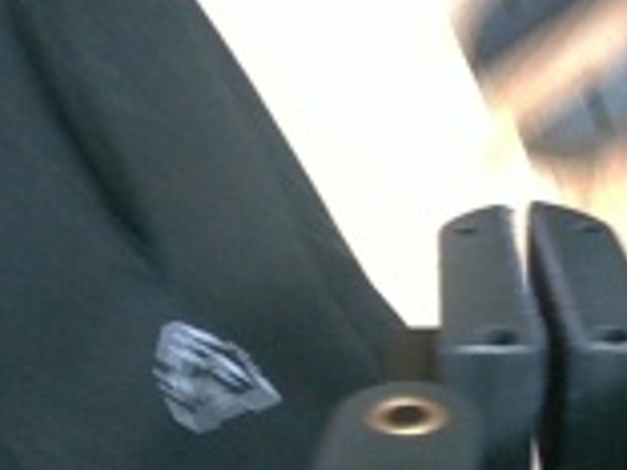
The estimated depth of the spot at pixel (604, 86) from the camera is 0.132 m.
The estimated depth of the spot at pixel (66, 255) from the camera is 0.175 m.
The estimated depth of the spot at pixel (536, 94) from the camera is 0.205 m.
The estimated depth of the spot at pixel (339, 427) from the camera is 0.075 m.
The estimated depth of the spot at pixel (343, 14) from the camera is 0.196 m.
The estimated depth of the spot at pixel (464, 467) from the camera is 0.068 m.
